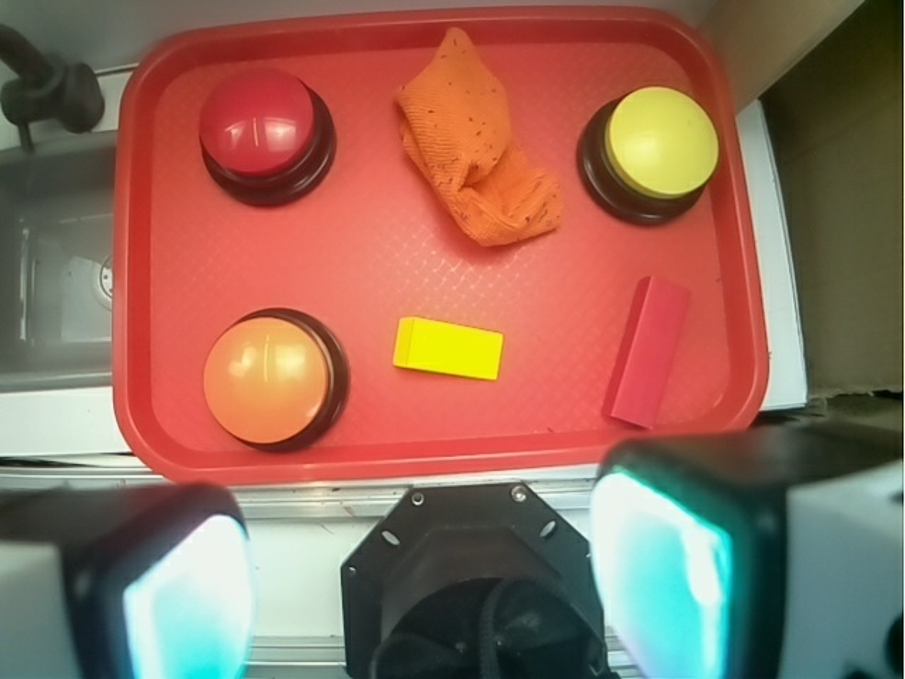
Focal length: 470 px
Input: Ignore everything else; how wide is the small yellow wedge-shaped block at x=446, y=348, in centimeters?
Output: About 3.1 cm.
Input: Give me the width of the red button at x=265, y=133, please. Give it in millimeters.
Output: About 73 mm.
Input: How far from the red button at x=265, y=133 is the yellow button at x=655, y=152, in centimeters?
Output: About 23.8 cm.
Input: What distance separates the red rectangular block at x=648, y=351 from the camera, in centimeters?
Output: About 28.9 cm.
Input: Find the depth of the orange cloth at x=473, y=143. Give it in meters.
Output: About 0.275 m.
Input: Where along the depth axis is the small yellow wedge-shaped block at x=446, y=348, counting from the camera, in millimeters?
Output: About 287 mm.
